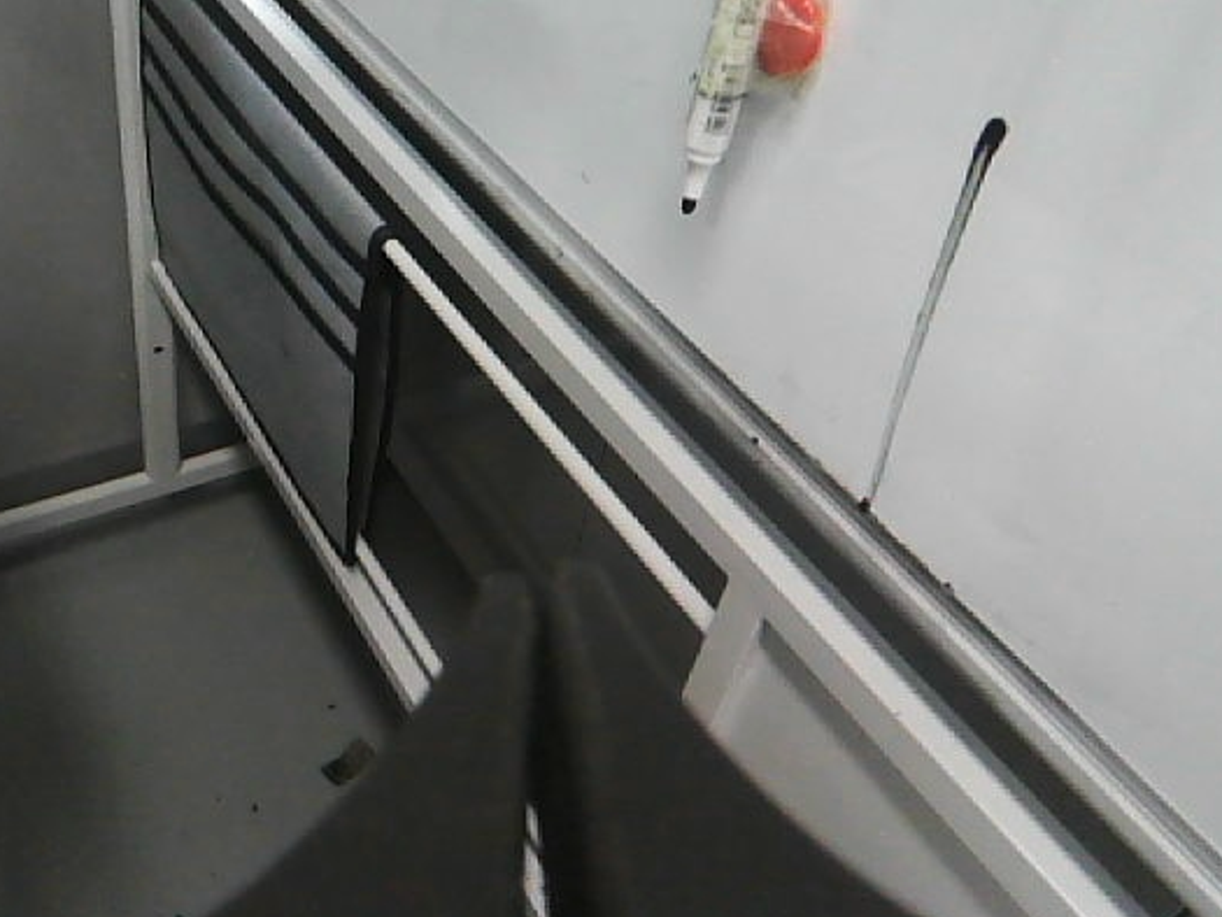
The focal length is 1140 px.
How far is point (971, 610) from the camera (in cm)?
34.0
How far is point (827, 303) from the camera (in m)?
0.359
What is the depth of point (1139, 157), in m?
0.265
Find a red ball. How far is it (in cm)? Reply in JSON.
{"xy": [790, 45], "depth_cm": 33.8}
